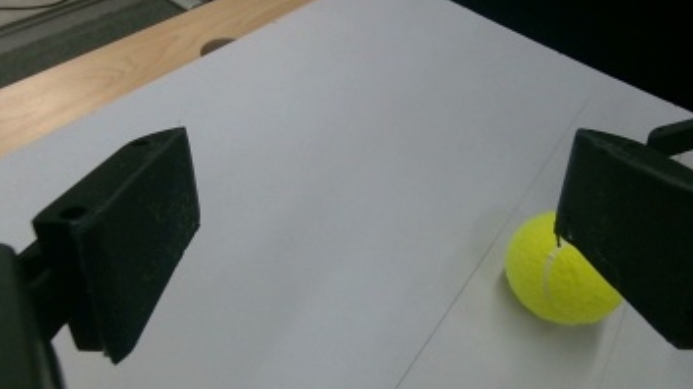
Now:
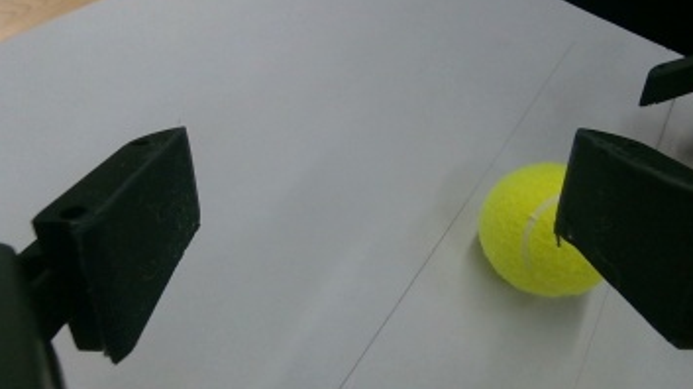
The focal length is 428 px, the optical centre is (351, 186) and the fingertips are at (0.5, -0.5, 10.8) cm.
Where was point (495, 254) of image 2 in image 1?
[520, 287]
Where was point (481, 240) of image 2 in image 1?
[508, 275]
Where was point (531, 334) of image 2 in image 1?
[552, 358]
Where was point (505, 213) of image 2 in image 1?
[527, 252]
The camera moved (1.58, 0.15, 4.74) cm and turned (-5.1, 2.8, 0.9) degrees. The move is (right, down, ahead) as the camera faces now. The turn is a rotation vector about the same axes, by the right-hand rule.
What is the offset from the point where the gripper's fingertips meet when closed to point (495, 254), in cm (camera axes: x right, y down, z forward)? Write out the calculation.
Match in image 1: (520, 287)
Lens distortion: small
With the camera's turn undone = (520, 287) rotated by (5.1, -2.8, -0.9) degrees = (495, 244)
Parallax in y = 244 - 254 = -10 px
Pixels from centre = 244 - 186 = 58 px
Depth = (focal length · move down - pixels from centre · move ahead) / parallax = (428 · 0.15 - 58 · 4.74) / (-10) = (64.2 - 274.92) / (-10) = -210.72 / (-10) = 21.1 cm
Right of the camera = (x - centre x) · depth / focal length = (495 - 351) · 21.1 / 428 = 7.1 cm
Down from the camera = (y - centre y) · depth / focal length = (254 - 186) · 21.1 / 428 = 3.4 cm
From the fingertips = (right, down, depth) - fingertips = (7.1, 3.4, 21.1) - (0.5, -0.5, 10.8) = (6.6, 3.9, 10.3) cm
If I closed now, would that point be between the fingertips? no
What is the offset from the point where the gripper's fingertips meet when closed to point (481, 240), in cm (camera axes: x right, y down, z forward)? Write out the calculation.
Match in image 1: (508, 275)
Lens distortion: small
With the camera's turn undone = (508, 275) rotated by (5.1, -2.8, -0.9) degrees = (484, 233)
Parallax in y = 233 - 240 = -7 px, too small to triangulate
Depth by eye ≈ 22.0 cm
Right of the camera = (x - centre x) · depth / focal length = (481 - 351) · 22.0 / 428 = 6.7 cm
Down from the camera = (y - centre y) · depth / focal length = (240 - 186) · 22.0 / 428 = 2.8 cm
From the fingertips = (right, down, depth) - fingertips = (6.7, 2.8, 22.0) - (0.5, -0.5, 10.8) = (6.2, 3.3, 11.2) cm
If I closed now, would that point be between the fingertips? no
